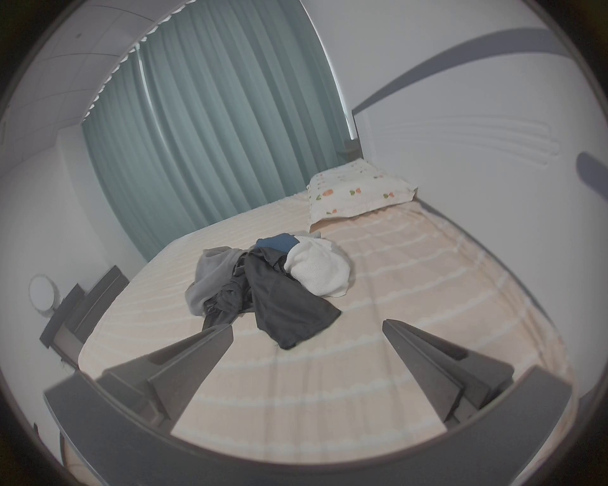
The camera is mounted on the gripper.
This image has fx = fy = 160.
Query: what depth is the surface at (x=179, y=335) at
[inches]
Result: 14.9 in
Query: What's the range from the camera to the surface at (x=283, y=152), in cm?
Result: 132.0 cm
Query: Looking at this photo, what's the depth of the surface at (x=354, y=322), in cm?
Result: 28.6 cm
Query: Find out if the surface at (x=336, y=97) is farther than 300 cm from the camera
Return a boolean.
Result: False
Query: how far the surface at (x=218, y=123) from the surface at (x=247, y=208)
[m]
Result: 0.857 m
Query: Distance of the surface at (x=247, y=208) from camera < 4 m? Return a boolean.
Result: True
